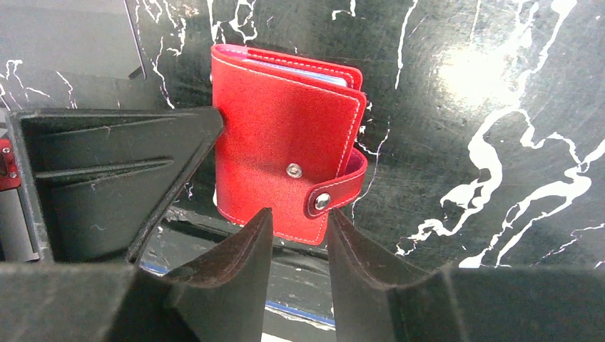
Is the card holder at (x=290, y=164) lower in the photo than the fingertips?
No.

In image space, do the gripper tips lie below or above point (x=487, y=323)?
Above.

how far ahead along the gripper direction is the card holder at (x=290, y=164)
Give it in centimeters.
Roughly 2.8 cm.

